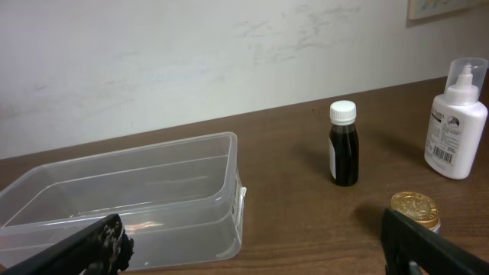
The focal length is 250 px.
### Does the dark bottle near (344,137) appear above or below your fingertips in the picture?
above

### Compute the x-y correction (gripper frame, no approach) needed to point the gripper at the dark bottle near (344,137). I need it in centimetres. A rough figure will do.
right: 12, down: 6

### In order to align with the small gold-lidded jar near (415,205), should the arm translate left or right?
right

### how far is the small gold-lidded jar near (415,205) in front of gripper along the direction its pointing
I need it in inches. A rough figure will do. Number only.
4

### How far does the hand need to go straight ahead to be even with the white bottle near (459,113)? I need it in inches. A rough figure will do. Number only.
7

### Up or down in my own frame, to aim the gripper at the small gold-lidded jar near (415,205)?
down

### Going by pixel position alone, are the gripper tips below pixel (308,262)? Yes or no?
no

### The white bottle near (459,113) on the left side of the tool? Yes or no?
no

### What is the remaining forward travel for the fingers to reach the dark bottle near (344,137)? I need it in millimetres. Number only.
207

